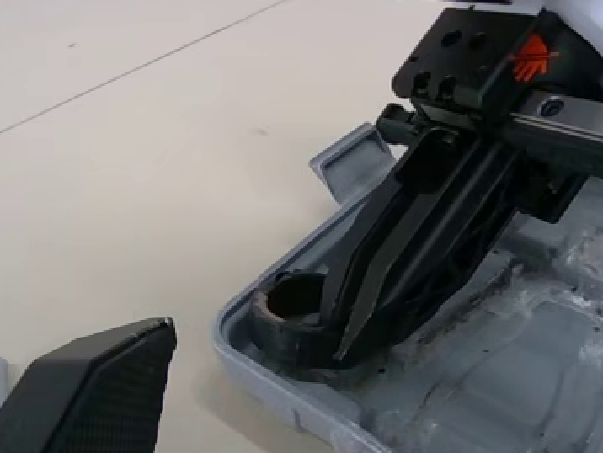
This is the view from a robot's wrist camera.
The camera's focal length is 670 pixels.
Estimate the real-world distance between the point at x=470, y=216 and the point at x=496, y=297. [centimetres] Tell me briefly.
About 6.3 cm, straight-line.
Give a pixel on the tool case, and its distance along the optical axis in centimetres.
x=517, y=437, 18.4 cm
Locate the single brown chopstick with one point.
The camera can't see the single brown chopstick from here.
